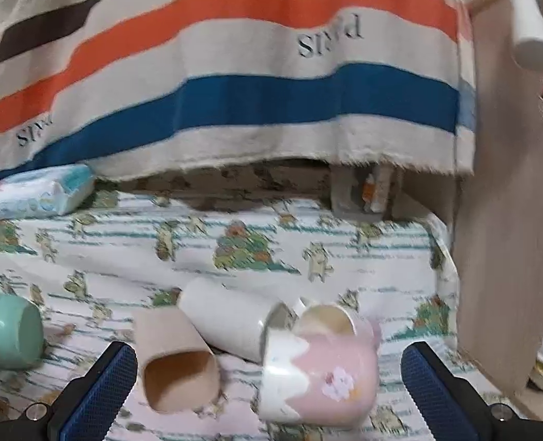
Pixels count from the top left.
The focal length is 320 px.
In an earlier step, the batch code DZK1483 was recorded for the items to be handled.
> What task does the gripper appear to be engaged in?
Handling or arranging cups
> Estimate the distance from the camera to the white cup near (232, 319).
approx. 326 mm
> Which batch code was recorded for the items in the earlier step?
The recorded batch code was DZK1483.
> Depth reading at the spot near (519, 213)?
approx. 285 mm
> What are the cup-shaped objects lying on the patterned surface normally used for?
Holding drinks
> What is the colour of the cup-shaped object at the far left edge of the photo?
The object at the far left edge is green.
